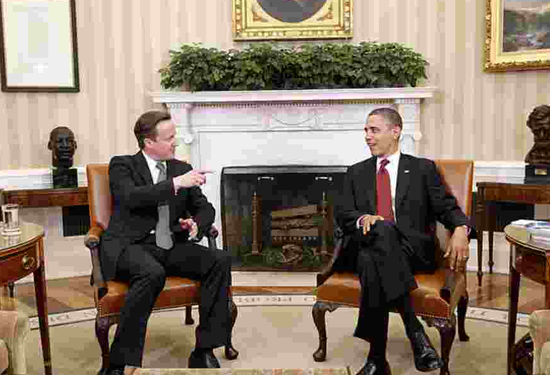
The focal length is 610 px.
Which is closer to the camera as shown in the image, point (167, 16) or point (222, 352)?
point (222, 352)

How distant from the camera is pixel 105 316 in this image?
2994mm

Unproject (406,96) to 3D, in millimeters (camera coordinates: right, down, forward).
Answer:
(1127, -776, 5190)

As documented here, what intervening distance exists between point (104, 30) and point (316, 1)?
1.98 m

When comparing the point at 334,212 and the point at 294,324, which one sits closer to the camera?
the point at 294,324

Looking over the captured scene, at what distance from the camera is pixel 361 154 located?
5432 millimetres

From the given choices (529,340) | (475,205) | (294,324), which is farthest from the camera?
(475,205)

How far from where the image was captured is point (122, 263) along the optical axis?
314 centimetres

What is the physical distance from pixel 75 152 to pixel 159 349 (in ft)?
8.87

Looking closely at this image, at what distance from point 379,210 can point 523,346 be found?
1010 millimetres

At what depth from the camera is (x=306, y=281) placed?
5111 millimetres

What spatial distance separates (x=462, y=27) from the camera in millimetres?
5456

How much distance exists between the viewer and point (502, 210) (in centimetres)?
522

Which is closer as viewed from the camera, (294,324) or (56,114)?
(294,324)

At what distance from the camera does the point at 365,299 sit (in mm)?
2999

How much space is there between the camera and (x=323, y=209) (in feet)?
17.5

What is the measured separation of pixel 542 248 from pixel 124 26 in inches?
170

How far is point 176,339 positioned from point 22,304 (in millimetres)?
1441

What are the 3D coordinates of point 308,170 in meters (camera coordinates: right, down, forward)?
(0.29, -0.15, 5.34)

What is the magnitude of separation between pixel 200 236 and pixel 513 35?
349cm

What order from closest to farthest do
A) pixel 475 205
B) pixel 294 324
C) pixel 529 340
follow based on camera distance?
pixel 529 340, pixel 294 324, pixel 475 205

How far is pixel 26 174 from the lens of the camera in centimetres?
536

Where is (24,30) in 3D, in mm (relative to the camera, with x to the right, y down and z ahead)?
(-2201, -1377, 5373)
